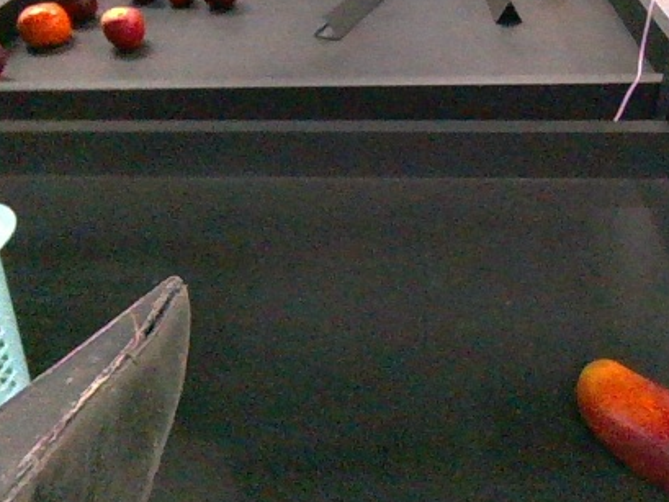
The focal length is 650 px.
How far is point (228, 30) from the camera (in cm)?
123.1
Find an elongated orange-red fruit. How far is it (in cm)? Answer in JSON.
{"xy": [643, 422], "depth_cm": 48.0}
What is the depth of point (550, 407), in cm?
54.2
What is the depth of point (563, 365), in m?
0.579
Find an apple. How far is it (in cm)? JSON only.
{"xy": [120, 22], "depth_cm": 115.4}
